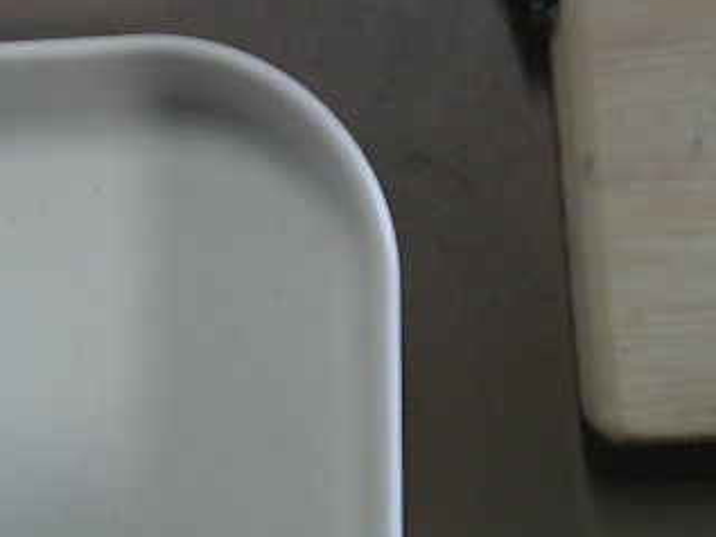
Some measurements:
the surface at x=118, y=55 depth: 15.3 centimeters.
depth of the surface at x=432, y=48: 15.5 centimeters.
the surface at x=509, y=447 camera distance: 15.4 centimeters.
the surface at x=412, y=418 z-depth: 15.5 centimeters.
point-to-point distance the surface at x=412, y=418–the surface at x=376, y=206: 3.2 centimeters.
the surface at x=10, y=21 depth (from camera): 15.8 centimeters.
